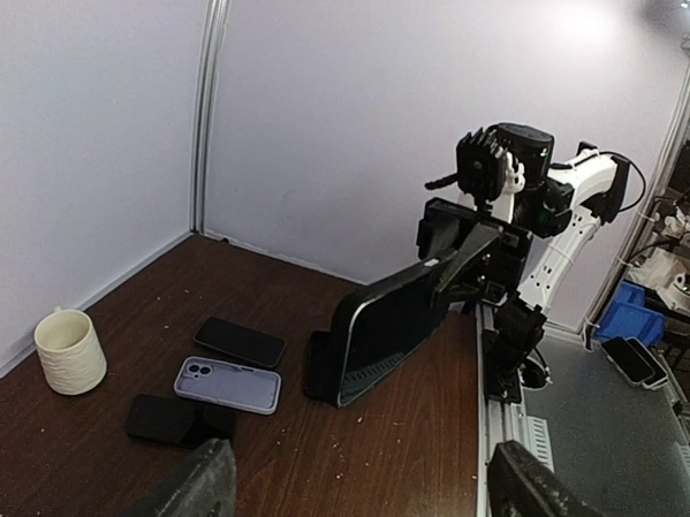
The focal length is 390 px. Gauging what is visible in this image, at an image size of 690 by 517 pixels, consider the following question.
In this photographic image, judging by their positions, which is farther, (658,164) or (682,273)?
(682,273)

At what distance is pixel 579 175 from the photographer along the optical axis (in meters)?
0.47

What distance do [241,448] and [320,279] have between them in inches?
17.87

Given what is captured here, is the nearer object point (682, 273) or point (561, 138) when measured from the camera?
point (561, 138)

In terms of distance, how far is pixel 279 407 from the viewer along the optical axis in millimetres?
520

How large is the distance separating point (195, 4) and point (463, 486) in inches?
39.52

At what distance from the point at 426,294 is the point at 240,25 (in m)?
0.79

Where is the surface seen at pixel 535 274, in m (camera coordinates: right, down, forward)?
(0.316, 0.026, 0.592)

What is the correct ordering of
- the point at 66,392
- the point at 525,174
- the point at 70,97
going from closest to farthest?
the point at 525,174
the point at 66,392
the point at 70,97

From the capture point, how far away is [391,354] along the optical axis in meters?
0.24

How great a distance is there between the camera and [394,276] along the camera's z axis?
228 mm

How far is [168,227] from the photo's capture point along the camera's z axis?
85.9 cm

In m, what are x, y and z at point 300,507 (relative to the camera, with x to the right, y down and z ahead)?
(-0.055, 0.290, 0.389)

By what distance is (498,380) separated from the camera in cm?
62.8

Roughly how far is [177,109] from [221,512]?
2.828 feet

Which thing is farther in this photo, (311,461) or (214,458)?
(311,461)

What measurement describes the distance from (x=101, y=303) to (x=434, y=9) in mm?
844

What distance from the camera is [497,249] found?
0.30 m

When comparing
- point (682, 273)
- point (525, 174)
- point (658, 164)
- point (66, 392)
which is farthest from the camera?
point (682, 273)

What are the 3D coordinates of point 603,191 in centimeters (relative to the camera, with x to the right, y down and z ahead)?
(40.1, -10.6, 50.7)

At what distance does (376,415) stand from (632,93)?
0.78 metres

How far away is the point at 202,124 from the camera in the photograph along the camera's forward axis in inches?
33.45

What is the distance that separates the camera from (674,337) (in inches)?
45.53
